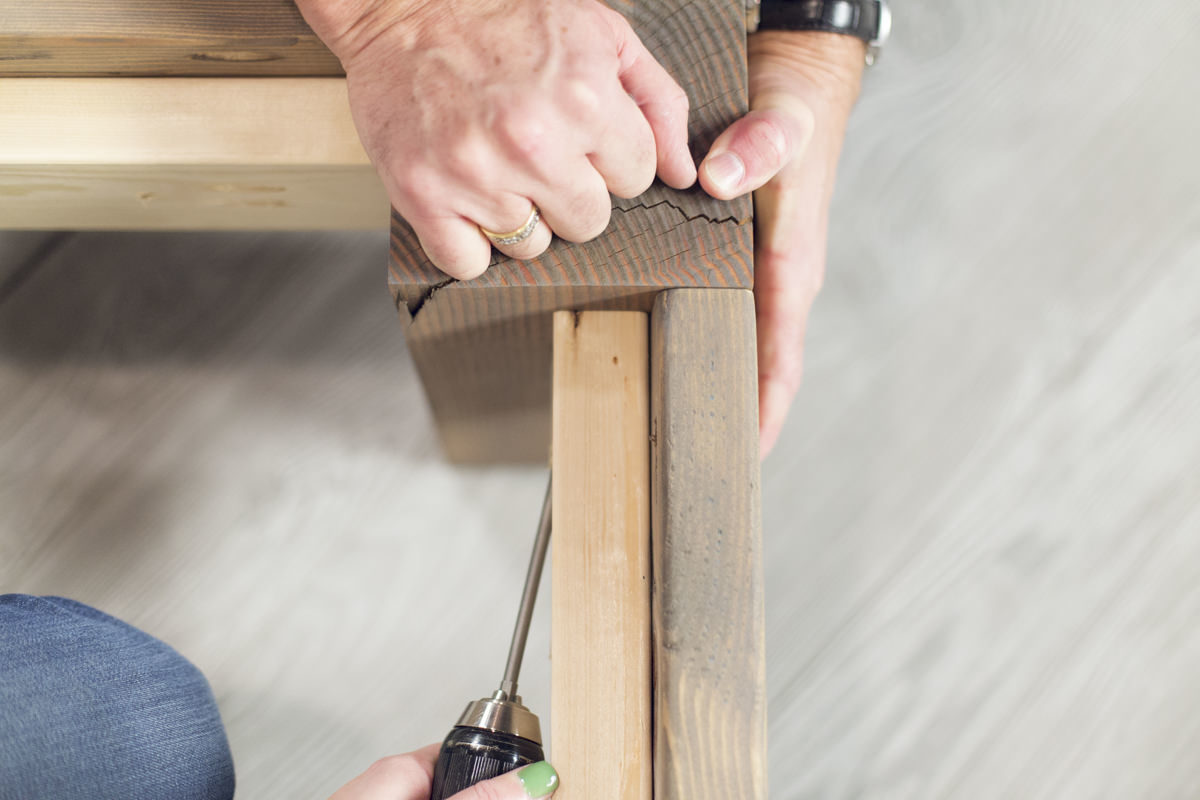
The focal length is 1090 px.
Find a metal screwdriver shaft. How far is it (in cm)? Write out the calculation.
Position in the image: (527, 601)
Endpoints: (508, 695), (551, 483)
Span in the image = sqrt((551 - 508)^2 + (695 - 483)^2) = 216 px
Actual span: about 8.5 cm
Depth = focal length * actual span / span in the image = 1090 * 8.5 / 216 = 42.9 cm
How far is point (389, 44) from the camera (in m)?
0.394
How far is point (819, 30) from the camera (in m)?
0.552
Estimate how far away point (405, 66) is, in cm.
38.9
